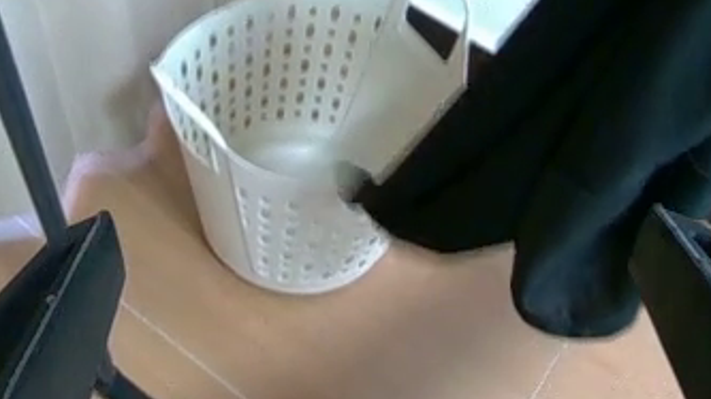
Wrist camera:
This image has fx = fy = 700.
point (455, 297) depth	1.169 meters.
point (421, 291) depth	1.166 meters.
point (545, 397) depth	1.074 meters.
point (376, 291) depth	1.152 meters.
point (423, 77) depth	1.094 meters.
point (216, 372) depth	1.017 meters.
